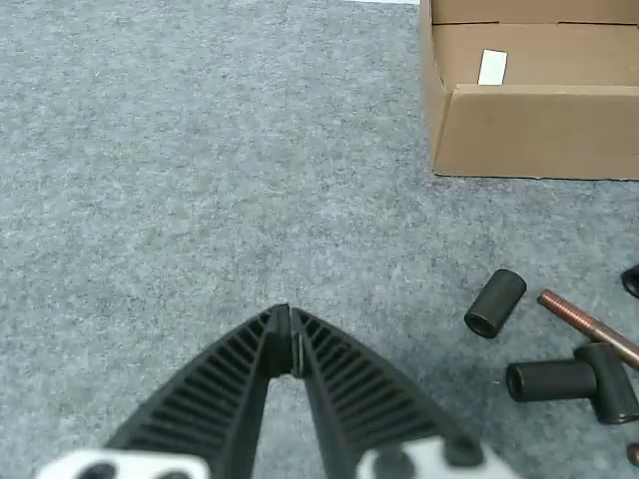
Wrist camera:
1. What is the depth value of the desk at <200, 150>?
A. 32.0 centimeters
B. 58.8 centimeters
A
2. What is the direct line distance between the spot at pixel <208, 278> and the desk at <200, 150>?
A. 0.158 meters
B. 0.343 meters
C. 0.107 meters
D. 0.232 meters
C
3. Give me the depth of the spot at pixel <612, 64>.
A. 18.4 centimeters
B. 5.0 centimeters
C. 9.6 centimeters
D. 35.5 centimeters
D
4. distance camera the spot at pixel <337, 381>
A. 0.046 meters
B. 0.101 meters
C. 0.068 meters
B
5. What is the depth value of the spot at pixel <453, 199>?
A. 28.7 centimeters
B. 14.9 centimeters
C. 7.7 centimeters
A
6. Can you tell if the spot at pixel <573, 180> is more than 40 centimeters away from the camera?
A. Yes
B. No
B
